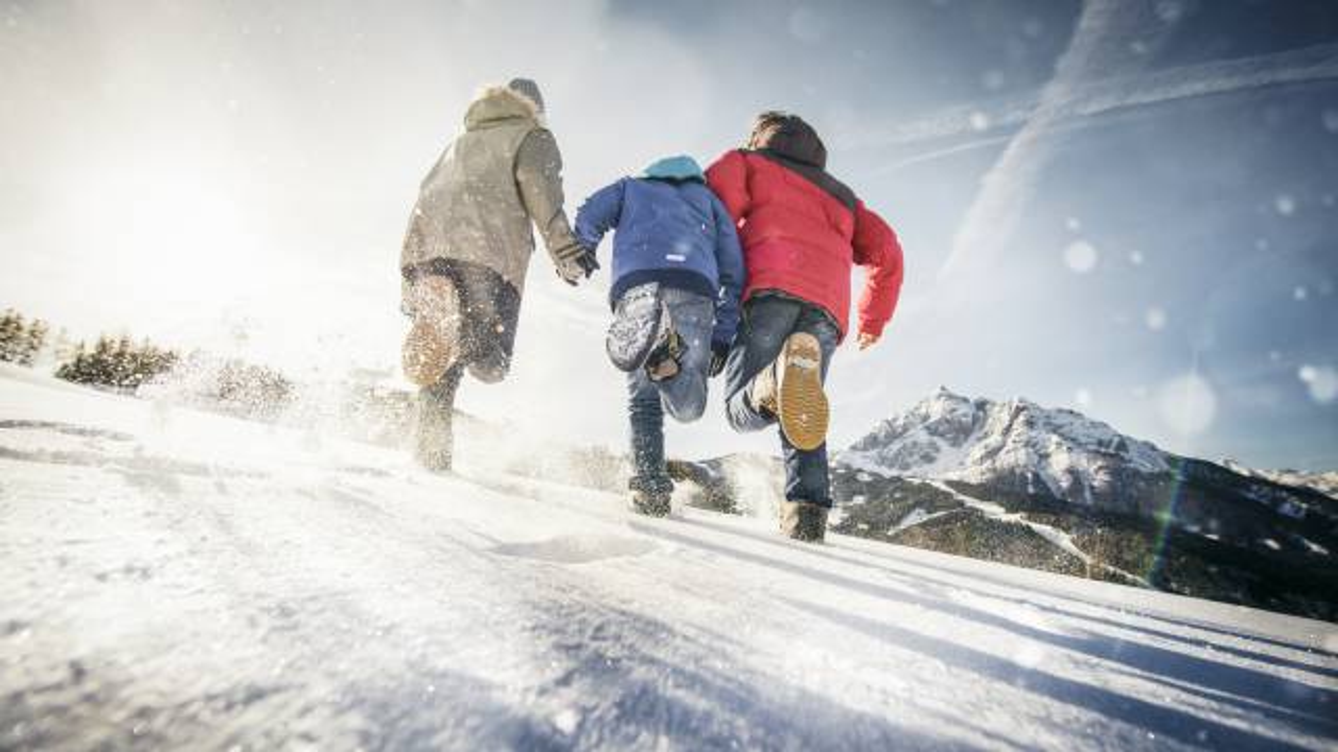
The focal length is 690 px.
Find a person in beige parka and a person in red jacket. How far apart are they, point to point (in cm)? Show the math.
Person in beige parka: pixel (479, 251), depth: about 229.5 cm
Person in red jacket: pixel (799, 295), depth: about 228.6 cm
Difference in the image plane: about 107.7 cm
Depth difference = 229.5 - 228.6 = 0.9 cm
Straight-line distance = sqrt(difference in the image plane^2 + depth difference^2) = sqrt(107.7^2 + 0.9^2) = 107.7 cm
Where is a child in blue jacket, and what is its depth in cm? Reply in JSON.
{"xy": [663, 303], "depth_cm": 201.2}
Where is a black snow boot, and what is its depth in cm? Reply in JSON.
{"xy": [634, 326], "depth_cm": 197.2}
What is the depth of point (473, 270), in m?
2.321
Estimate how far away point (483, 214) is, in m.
2.333
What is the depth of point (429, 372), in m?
2.150
